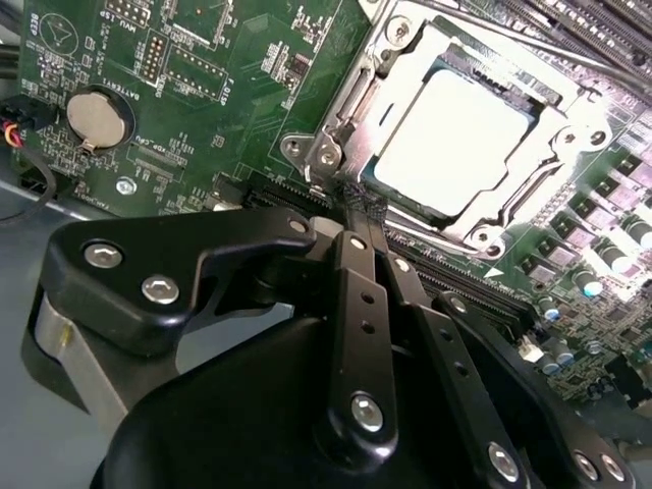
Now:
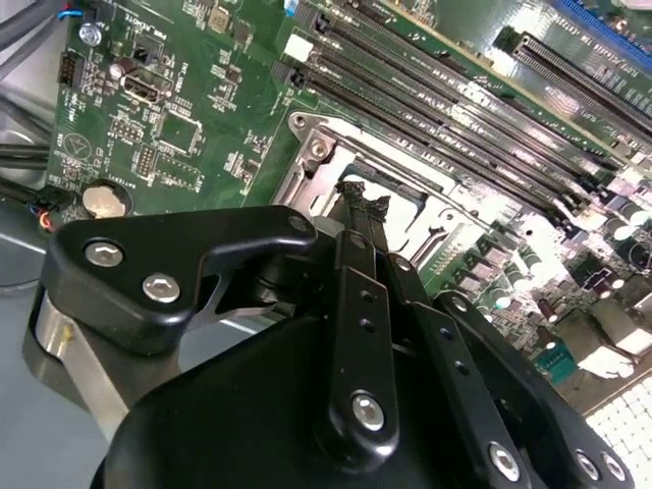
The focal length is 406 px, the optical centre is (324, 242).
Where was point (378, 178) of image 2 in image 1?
[476, 80]
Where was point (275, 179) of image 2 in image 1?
[331, 84]
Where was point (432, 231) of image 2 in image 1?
[541, 162]
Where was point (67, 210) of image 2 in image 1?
[47, 132]
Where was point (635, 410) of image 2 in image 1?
out of view
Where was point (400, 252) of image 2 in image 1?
[495, 191]
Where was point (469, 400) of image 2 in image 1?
on the gripper
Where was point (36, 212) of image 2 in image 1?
[1, 125]
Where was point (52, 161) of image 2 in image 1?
[25, 58]
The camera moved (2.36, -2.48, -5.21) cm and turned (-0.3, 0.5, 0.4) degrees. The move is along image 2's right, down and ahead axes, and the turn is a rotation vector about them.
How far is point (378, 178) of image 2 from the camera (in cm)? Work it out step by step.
Match in image 1: (476, 80)
Lens distortion: small
Corrected for the turn = (476, 80) rotated by (0.3, -0.5, -0.4) degrees = (471, 77)
Parallax in y = 77 - 178 = -101 px
Pixels from centre = 77 - 242 = -165 px
Depth = (focal length * move down - pixels from centre * move ahead) / parallax = (406 * (-2.48) - (-165) * (-5.21)) / (-101) = (-1006.88 - 859.65) / (-101) = -1866.53 / (-101) = 18.5 cm
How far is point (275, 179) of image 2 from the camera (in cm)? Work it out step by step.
Match in image 1: (331, 84)
Lens distortion: small
Corrected for the turn = (331, 84) rotated by (0.3, -0.5, -0.4) degrees = (326, 82)
Parallax in y = 82 - 179 = -97 px
Pixels from centre = 82 - 242 = -160 px
Depth = (focal length * move down - pixels from centre * move ahead) / parallax = (406 * (-2.48) - (-160) * (-5.21)) / (-97) = (-1006.88 - 833.6) / (-97) = -1840.48 / (-97) = 19.0 cm
